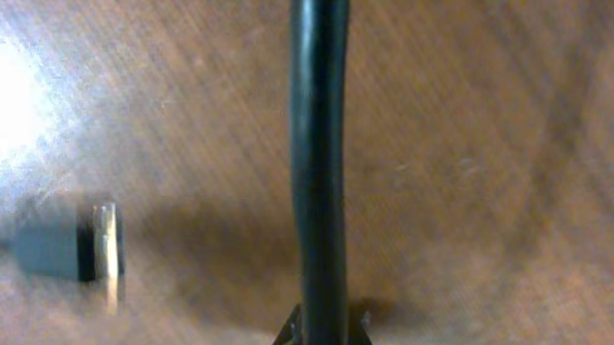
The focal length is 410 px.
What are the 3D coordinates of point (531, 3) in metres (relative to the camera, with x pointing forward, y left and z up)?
(0.098, -0.055, 0.042)

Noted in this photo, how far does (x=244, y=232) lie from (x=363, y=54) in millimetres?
52

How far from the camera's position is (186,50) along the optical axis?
10.0 cm

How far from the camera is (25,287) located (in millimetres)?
101

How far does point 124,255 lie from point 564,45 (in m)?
0.119

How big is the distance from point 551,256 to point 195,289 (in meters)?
0.088

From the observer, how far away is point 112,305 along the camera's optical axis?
10.0 cm

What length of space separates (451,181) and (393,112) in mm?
22

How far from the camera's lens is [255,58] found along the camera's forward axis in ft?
0.326

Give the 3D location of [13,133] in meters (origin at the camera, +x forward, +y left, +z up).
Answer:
(0.100, 0.070, 0.009)

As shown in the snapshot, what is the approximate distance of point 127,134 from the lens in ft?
0.328

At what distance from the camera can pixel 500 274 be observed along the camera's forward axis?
98 millimetres

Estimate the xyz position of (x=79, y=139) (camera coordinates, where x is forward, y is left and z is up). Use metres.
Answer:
(0.100, 0.054, 0.008)

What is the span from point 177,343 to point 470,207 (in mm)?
79

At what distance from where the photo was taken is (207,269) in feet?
0.326

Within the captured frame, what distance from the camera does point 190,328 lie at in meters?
0.100

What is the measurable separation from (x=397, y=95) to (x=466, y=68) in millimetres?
18

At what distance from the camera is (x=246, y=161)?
0.099 meters
